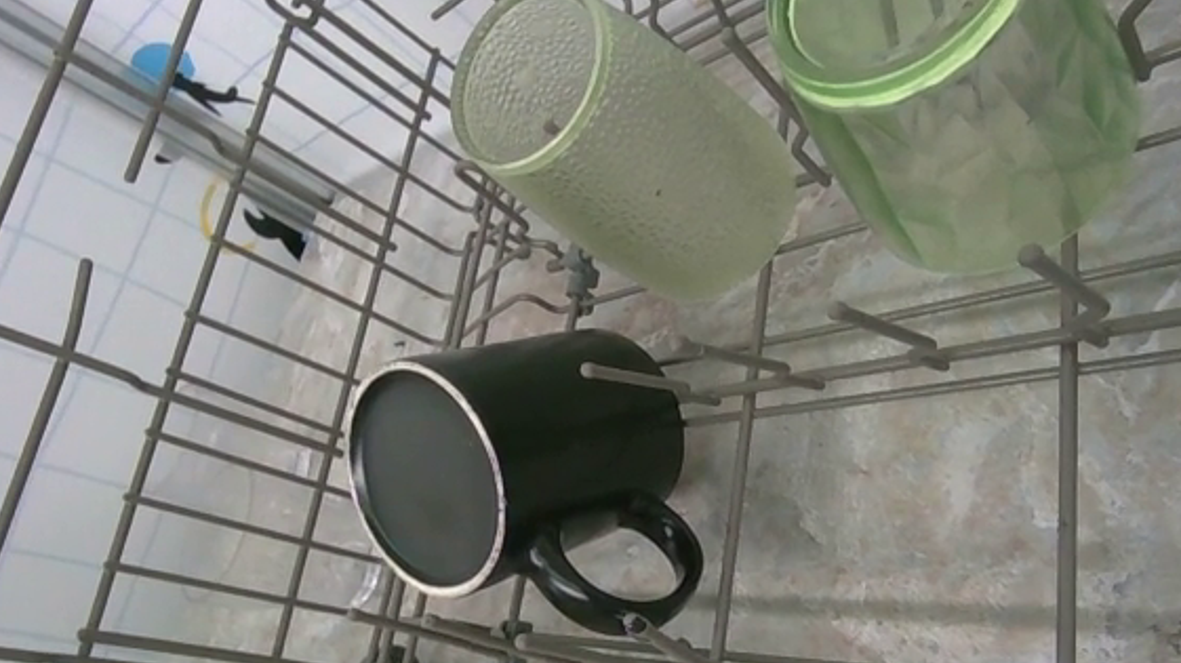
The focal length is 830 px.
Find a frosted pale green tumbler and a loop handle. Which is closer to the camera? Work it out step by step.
Frosted pale green tumbler: at (622, 139), depth ≈ 24.4 cm
Loop handle: at (681, 548), depth ≈ 29.2 cm
Comparison: 24.4 < 29.2
Answer: frosted pale green tumbler
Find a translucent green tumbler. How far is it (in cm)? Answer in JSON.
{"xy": [958, 76], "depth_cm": 18.3}
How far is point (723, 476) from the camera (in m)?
0.34
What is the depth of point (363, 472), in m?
0.29
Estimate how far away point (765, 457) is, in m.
0.33
